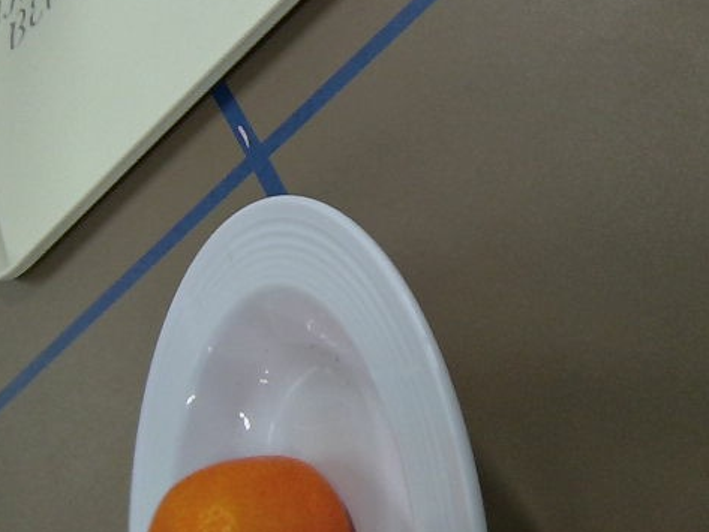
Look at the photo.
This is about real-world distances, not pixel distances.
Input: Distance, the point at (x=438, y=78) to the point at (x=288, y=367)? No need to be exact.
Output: 0.14 m.
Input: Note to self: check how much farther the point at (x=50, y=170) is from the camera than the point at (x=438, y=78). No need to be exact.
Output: 0.14 m.
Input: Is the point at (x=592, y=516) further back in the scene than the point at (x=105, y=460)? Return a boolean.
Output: False
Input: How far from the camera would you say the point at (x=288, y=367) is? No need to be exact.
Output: 0.24 m.
